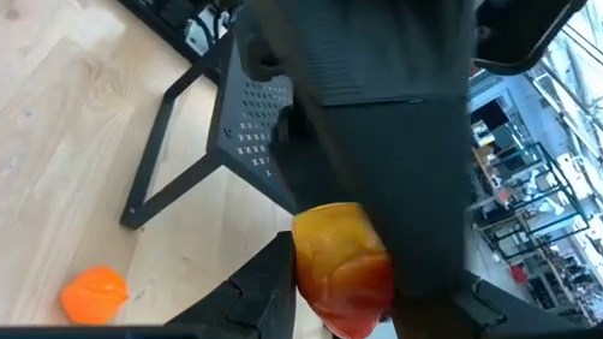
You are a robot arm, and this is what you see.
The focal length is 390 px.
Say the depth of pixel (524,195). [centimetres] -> That's 503.8 cm.
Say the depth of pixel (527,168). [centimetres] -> That's 500.2 cm.
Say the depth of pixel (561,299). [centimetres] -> That's 473.1 cm.
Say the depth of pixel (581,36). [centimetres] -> That's 457.6 cm.
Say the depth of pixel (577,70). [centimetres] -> That's 466.2 cm.
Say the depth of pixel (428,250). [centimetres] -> That's 7.3 cm.
